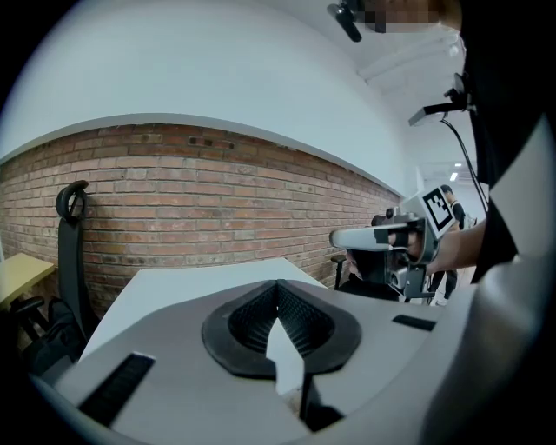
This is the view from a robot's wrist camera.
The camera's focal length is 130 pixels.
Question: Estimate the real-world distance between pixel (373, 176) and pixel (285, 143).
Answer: 97.1 centimetres

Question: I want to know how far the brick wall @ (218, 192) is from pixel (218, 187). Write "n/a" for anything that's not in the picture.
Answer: 2.5 centimetres

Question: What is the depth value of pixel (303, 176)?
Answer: 81.8 centimetres

